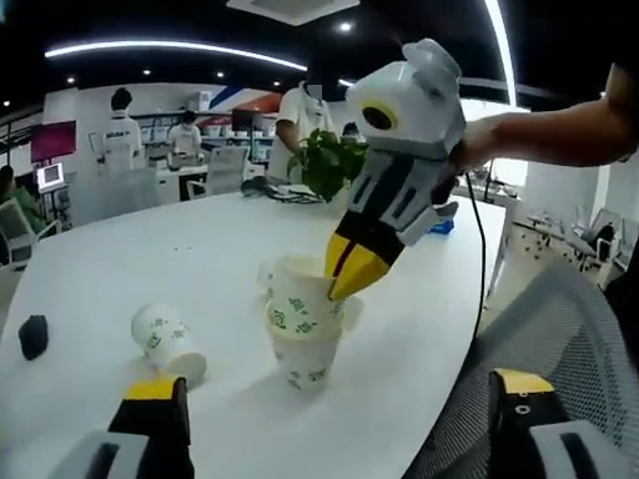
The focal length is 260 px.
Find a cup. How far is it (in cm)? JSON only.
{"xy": [160, 331], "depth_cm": 22.0}
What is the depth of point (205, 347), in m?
0.288
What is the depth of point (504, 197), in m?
2.711
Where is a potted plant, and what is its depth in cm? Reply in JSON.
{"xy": [332, 162], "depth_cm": 82.4}
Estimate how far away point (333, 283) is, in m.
0.201
